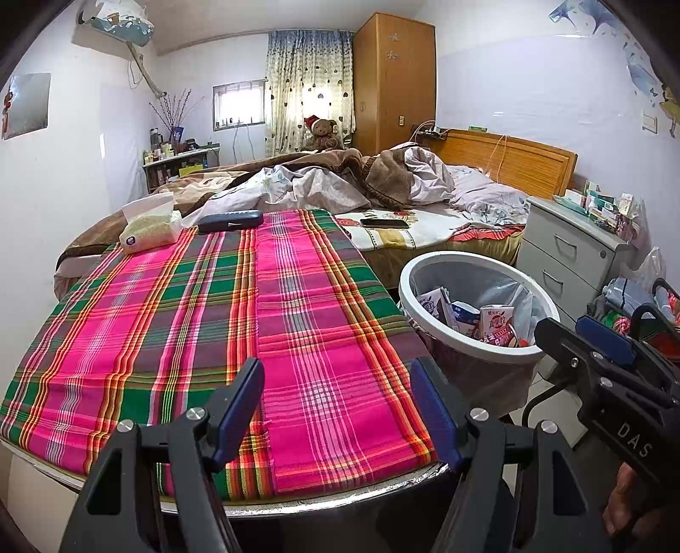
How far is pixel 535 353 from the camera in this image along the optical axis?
0.698 feet

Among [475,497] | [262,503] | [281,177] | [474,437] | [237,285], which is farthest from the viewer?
[281,177]

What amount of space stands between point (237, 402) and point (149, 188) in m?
2.794

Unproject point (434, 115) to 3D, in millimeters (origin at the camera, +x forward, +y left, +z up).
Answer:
(1791, -864, 1568)

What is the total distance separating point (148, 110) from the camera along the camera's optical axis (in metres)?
1.624

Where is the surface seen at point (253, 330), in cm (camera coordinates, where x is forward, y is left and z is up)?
(26.2, 8.6, -3.8)

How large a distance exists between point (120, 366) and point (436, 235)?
0.855 meters

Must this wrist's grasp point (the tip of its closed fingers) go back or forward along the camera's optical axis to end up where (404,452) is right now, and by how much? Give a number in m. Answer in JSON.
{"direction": "forward", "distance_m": 0.021}

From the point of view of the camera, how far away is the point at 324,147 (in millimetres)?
2374

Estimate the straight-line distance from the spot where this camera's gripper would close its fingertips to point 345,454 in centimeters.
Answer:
7.8

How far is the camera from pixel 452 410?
0.074m

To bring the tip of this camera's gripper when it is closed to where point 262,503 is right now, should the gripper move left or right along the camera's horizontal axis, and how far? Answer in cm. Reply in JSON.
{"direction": "left", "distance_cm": 4.7}

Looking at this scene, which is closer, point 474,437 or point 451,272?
point 474,437

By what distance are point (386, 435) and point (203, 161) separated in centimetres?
262.9

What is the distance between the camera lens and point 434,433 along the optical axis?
78 millimetres

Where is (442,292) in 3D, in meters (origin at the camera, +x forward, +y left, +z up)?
(0.321, -0.139, 0.001)

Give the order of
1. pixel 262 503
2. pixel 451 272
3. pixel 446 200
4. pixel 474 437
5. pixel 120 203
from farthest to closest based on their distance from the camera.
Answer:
1. pixel 120 203
2. pixel 446 200
3. pixel 451 272
4. pixel 262 503
5. pixel 474 437

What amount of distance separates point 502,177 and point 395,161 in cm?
67.4

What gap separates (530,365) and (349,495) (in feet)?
0.778

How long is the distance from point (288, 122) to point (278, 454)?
2.837 m

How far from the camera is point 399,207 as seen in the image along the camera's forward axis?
1022mm

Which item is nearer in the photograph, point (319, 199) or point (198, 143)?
point (319, 199)

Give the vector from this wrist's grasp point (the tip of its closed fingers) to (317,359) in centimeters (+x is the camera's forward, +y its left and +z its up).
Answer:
(10.1, 1.7, -2.4)

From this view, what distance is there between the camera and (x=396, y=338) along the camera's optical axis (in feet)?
0.831

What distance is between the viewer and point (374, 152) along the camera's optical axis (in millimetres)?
1993

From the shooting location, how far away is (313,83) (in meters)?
2.057

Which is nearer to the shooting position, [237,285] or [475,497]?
[475,497]
